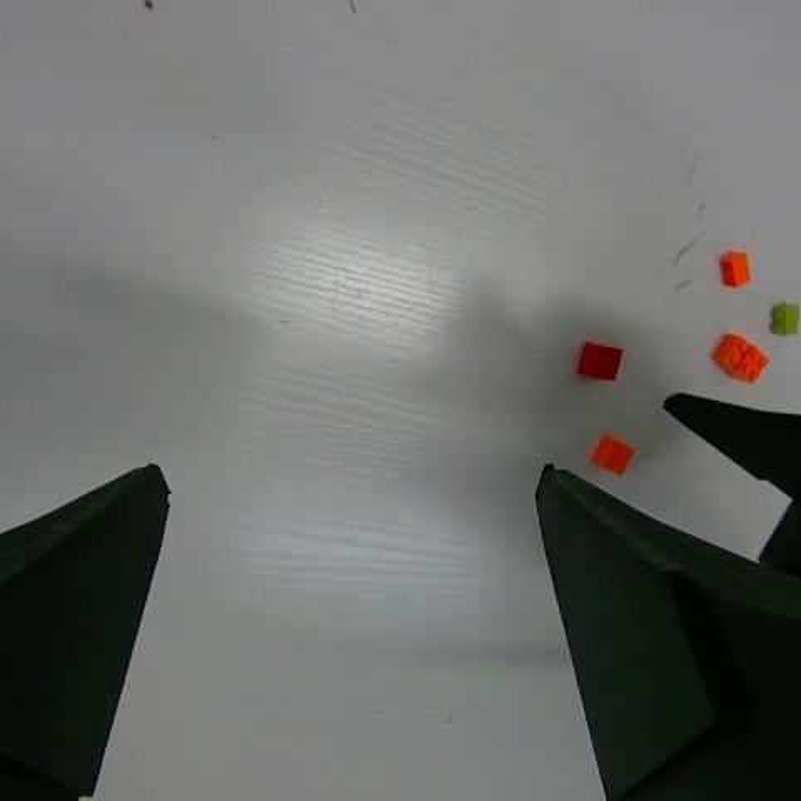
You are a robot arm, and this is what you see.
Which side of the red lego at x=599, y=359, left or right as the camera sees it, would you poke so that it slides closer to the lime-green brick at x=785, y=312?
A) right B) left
B
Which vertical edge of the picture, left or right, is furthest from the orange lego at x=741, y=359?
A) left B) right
A
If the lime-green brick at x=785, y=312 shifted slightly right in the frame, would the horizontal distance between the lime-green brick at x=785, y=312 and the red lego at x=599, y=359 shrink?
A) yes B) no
B
